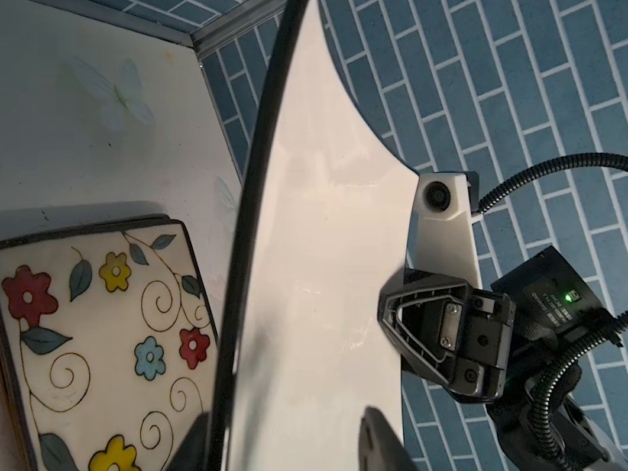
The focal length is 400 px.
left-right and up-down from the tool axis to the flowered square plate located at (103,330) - Left: 0.16m, down: 0.17m
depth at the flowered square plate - 0.34m
